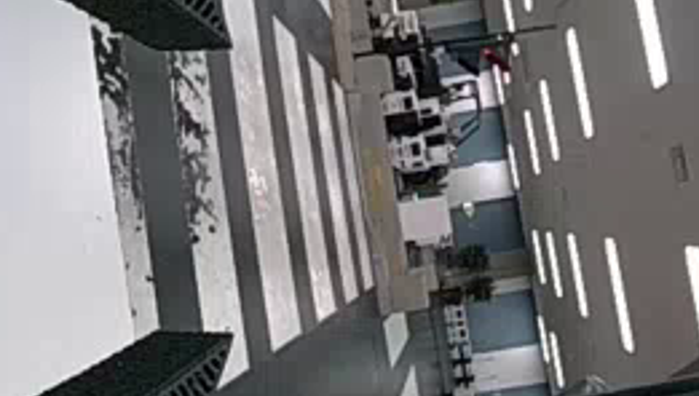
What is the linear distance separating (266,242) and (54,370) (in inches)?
111.87

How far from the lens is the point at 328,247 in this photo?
15.597ft

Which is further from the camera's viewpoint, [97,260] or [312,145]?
[312,145]

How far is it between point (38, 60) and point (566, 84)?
7.15 m

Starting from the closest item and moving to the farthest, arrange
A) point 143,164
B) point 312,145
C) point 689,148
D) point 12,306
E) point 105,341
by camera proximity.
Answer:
point 12,306 → point 105,341 → point 143,164 → point 689,148 → point 312,145

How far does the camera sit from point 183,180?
257.8 centimetres

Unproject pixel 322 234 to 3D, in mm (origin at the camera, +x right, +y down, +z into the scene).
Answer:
(-192, 281, 4639)

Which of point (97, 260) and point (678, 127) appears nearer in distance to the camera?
point (97, 260)

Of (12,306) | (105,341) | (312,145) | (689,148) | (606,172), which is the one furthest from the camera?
(606,172)

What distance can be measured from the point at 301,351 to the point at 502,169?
11722 millimetres

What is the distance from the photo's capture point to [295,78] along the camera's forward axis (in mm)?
4636

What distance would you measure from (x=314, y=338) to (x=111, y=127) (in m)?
2.27

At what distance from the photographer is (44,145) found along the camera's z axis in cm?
61.2

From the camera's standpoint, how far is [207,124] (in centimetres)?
289.1

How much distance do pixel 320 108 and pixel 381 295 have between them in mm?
2447

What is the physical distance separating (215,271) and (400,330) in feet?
17.99

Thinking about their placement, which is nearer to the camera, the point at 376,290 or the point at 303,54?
the point at 303,54

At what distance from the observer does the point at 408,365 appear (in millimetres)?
8067

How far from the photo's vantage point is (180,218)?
8.169ft

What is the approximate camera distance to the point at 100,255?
0.67m

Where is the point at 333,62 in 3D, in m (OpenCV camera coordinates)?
(-0.152, -1.444, 6.268)

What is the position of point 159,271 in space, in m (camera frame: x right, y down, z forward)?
(-0.689, 0.271, 2.274)

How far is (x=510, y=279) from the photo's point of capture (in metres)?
14.41
